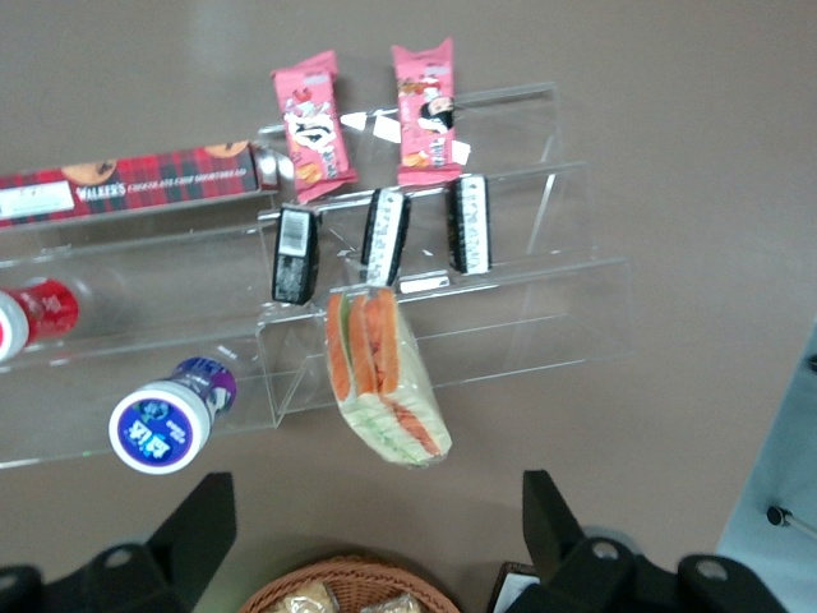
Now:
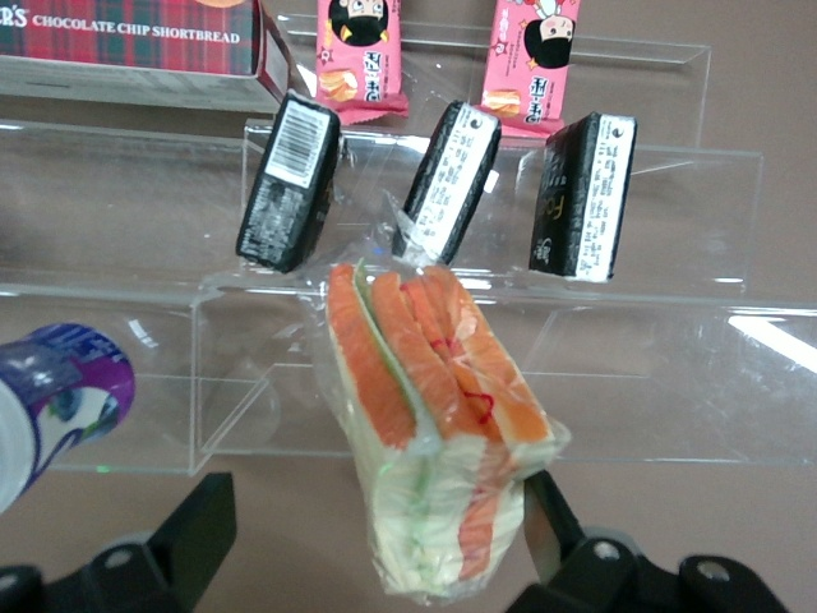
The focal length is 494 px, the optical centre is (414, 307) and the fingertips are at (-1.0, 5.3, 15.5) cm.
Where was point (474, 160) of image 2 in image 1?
[394, 220]
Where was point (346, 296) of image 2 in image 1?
[334, 319]
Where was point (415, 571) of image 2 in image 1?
[394, 451]
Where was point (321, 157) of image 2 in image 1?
[308, 237]
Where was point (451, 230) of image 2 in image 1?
[390, 262]
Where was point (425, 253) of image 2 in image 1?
[379, 277]
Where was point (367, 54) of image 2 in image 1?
[322, 150]
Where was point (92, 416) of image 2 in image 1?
[222, 402]
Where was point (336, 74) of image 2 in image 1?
[306, 167]
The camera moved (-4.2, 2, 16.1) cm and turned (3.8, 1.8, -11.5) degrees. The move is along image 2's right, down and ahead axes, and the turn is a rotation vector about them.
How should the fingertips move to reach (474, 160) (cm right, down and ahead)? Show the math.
Same point in image 1: (394, 220)
Lens distortion: small
Corrected for the turn = (394, 220) rotated by (-3.8, -1.8, 11.5) degrees = (393, 249)
Shift in y = 249 - 160 = 89 px
Pixels from centre = 249 - 307 = -58 px
Depth = (focal length * move down - pixels from centre * move ahead) / shift = (494 * 2 - (-58) * 16.1) / 89 = (988 - (-933.8)) / 89 = 1921.8 / 89 = 21.6 cm
Right of the camera = (x - centre x) * depth / focal length = (474 - 414) * 21.6 / 494 = 2.6 cm
Down from the camera = (y - centre y) * depth / focal length = (160 - 307) * 21.6 / 494 = -6.4 cm
Offset = (right, down, depth) - fingertips = (2.6, -6.4, 21.6) - (-1.0, 5.3, 15.5) = (3.6, -11.7, 6.1) cm
Between the fingers? no
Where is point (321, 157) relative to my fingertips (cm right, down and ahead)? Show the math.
Same point in image 1: (308, 237)
Lens distortion: small
Corrected for the turn = (308, 237) rotated by (-3.8, -1.8, 11.5) degrees = (306, 248)
Shift in y = 248 - 157 = 91 px
Pixels from centre = 248 - 307 = -59 px
Depth = (focal length * move down - pixels from centre * move ahead) / shift = (494 * 2 - (-59) * 16.1) / 91 = (988 - (-949.9)) / 91 = 1937.9 / 91 = 21.3 cm
Right of the camera = (x - centre x) * depth / focal length = (321 - 414) * 21.3 / 494 = -4.0 cm
Down from the camera = (y - centre y) * depth / focal length = (157 - 307) * 21.3 / 494 = -6.5 cm
Offset = (right, down, depth) - fingertips = (-4.0, -6.5, 21.3) - (-1.0, 5.3, 15.5) = (-3.0, -11.8, 5.8) cm
Between the fingers? no
